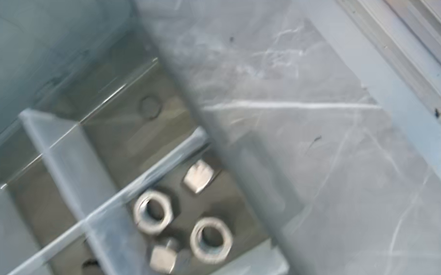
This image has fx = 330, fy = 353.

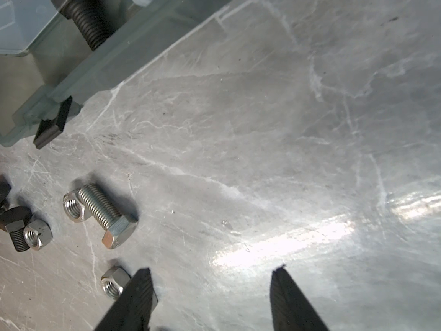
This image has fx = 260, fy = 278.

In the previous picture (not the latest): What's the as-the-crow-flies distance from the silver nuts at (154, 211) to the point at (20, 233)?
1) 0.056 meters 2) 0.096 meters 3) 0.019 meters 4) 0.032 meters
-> 2
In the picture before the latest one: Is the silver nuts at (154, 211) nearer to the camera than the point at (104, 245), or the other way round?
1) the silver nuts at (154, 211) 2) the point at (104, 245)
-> 2
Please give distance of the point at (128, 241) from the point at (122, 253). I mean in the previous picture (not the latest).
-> 0.014 meters
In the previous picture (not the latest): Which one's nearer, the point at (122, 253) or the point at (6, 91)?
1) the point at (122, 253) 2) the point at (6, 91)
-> 1
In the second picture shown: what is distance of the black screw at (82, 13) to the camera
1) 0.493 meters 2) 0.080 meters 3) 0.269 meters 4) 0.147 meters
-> 4
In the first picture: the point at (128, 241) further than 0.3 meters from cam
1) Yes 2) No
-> 2
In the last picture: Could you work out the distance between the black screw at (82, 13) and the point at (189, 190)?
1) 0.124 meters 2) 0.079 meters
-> 1
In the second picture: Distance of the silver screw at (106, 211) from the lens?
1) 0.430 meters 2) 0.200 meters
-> 2
